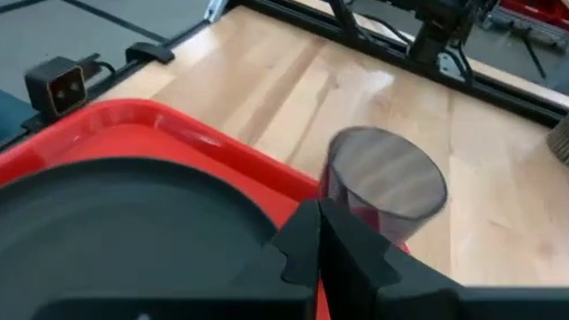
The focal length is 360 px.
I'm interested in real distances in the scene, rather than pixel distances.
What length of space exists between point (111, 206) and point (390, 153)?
0.227 m

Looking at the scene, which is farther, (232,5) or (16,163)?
(232,5)

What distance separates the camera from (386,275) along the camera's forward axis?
0.061m

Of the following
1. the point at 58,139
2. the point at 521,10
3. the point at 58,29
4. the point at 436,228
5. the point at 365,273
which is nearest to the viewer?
the point at 365,273

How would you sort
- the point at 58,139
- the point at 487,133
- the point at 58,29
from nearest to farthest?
the point at 58,139 → the point at 487,133 → the point at 58,29

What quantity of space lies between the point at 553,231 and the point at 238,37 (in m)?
0.513

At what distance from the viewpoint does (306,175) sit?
0.360 m

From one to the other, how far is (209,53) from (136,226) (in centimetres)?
31.7

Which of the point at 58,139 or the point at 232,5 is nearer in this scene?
the point at 58,139

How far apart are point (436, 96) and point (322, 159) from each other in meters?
0.297

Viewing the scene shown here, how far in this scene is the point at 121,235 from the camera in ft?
0.908

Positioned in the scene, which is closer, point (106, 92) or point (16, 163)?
point (16, 163)

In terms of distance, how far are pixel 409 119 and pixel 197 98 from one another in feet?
0.999

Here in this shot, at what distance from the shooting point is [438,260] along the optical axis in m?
0.350

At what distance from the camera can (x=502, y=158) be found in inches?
20.01

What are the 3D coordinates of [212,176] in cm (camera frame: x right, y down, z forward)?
(-6.1, 1.4, 30.7)

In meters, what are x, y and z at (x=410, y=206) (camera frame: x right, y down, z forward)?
(0.094, 0.034, 0.268)

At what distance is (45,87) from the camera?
1.079ft

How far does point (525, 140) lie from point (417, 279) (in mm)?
614

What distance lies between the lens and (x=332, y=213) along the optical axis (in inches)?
3.60

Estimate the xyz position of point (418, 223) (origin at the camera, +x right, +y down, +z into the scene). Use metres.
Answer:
(0.085, 0.040, 0.228)

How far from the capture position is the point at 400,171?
27.8 cm

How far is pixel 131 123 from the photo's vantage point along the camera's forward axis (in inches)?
14.50
